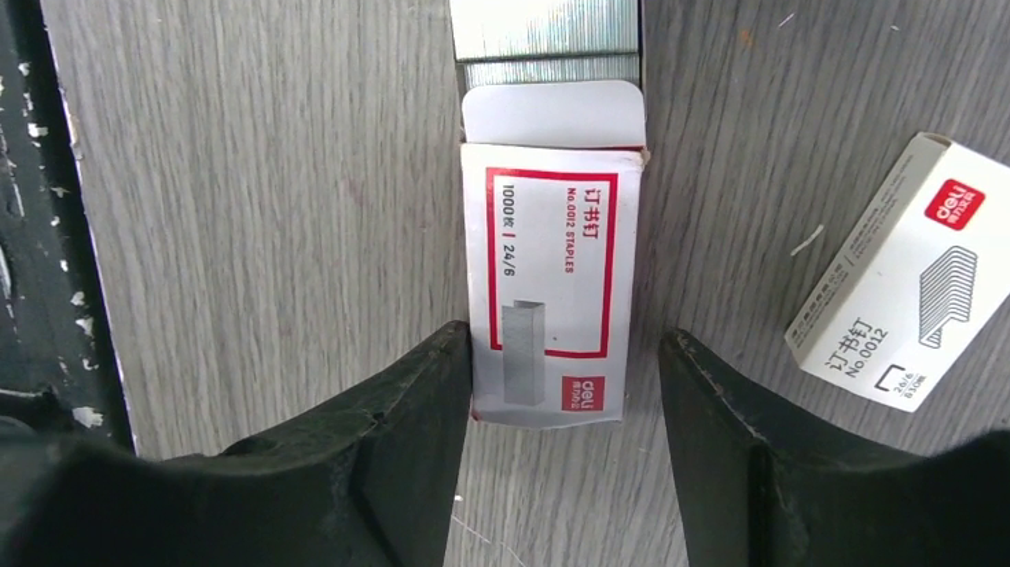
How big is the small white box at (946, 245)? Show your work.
Physical size ~ 5.5 cm
Endpoints: (851, 391), (1000, 165)
Apparent size = sqrt((1000 - 851)**2 + (391 - 165)**2) = 271 px
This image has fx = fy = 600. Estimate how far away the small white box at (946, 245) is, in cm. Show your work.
Depth = focal length * physical size / apparent size = 600 * 5.5 / 271 = 12.2 cm
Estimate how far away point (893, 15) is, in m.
0.118
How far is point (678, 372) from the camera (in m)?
0.122
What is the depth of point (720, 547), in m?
0.090
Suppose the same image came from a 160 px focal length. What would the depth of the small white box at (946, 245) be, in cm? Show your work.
Depth = focal length * physical size / apparent size = 160 * 5.5 / 271 = 3.2 cm
